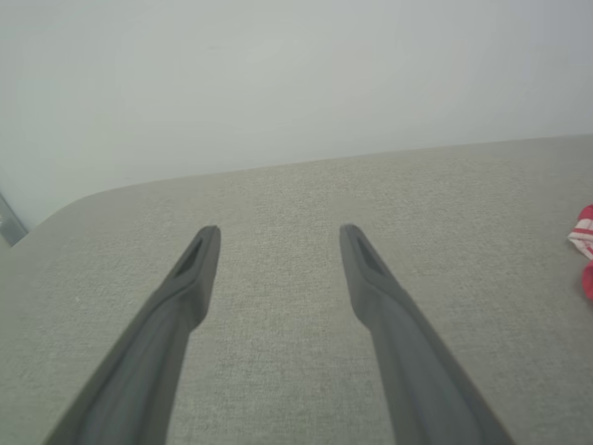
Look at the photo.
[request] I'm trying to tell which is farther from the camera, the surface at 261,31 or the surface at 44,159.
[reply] the surface at 44,159
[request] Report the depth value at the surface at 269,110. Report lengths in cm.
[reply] approx. 59.5 cm
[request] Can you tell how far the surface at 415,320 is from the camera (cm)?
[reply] approx. 6.8 cm
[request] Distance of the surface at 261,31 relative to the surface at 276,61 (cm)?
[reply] approx. 5.4 cm
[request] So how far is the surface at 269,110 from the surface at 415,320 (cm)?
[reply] approx. 58.7 cm
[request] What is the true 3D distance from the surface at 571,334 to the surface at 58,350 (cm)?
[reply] approx. 35.4 cm
